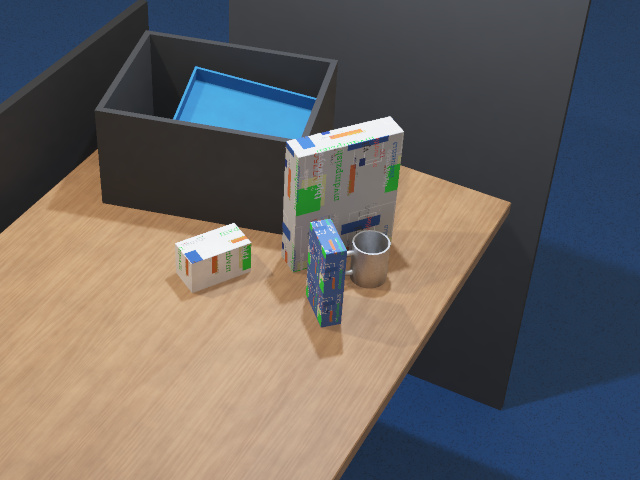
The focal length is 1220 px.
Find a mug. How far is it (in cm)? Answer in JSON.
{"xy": [369, 259], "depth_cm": 220.1}
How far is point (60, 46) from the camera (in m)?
4.51
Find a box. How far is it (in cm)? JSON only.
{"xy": [326, 272], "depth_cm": 207.7}
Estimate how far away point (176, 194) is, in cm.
234.3
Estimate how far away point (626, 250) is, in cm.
377.3
